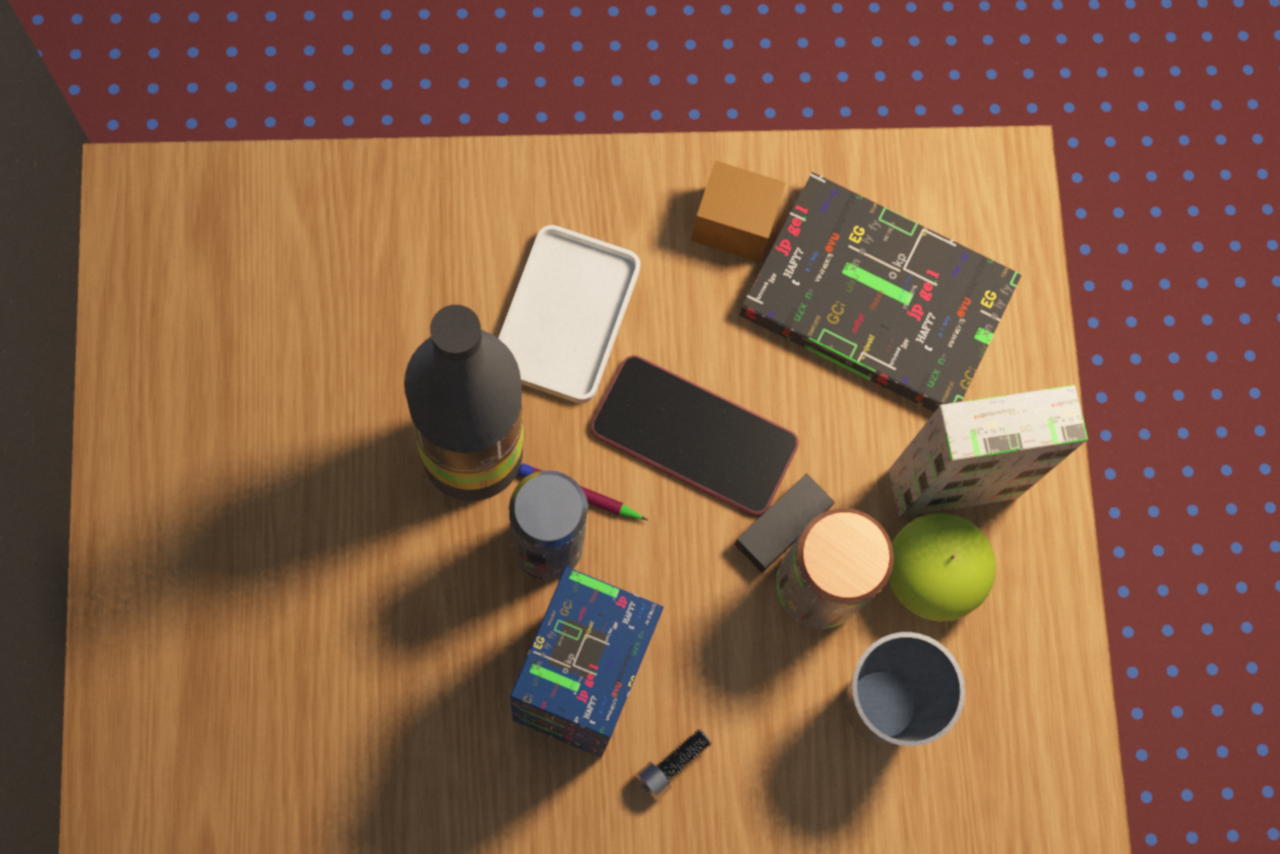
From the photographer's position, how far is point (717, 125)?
7.248 ft

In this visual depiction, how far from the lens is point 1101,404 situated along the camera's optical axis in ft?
7.043

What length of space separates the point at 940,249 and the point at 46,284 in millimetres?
659

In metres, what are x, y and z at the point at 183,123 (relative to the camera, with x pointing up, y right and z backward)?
(0.359, -0.540, -2.172)

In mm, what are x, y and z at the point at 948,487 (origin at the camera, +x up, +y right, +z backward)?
(-43, 217, -1290)

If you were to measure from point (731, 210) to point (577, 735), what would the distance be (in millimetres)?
410

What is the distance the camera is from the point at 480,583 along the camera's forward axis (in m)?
1.345

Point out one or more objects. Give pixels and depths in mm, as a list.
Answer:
- bolt [671, 765]: 1301 mm
- phone [694, 435]: 1374 mm

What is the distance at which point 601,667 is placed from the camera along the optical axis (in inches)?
46.29

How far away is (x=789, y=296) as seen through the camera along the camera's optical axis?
1389 mm

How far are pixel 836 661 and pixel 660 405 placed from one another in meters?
0.230

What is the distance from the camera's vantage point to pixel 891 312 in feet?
4.562

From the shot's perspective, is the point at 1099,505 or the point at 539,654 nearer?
the point at 539,654

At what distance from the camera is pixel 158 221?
140.2 cm

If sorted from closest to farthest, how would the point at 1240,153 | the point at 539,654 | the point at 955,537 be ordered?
the point at 539,654
the point at 955,537
the point at 1240,153

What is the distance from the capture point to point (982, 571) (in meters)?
1.301

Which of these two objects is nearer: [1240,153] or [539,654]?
[539,654]

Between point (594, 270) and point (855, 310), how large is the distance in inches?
7.93
